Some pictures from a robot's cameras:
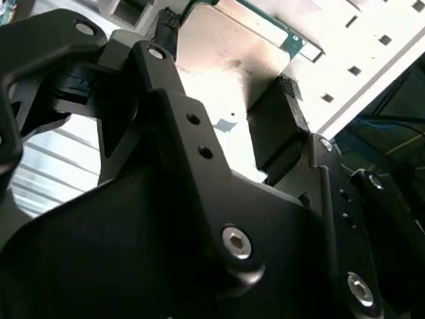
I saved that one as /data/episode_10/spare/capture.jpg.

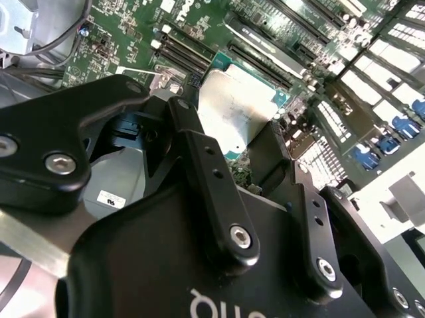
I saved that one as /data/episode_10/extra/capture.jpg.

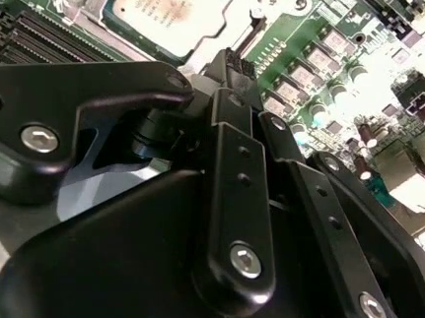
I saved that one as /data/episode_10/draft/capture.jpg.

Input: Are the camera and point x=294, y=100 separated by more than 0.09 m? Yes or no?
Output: Yes.
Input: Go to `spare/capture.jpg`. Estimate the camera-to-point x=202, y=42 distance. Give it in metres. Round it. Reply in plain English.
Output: Point x=202, y=42 is at a depth of 0.14 m.
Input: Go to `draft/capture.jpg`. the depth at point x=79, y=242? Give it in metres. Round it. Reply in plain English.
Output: Point x=79, y=242 has a depth from the camera of 0.06 m.
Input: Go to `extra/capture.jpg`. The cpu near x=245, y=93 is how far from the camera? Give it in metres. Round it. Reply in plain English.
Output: The distance from the camera to the cpu near x=245, y=93 is 0.14 m.
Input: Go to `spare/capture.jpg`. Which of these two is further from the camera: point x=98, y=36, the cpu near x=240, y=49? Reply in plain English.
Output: Comparing how far point x=98, y=36 and the cpu near x=240, y=49 are from the camera, the farther is the cpu near x=240, y=49.
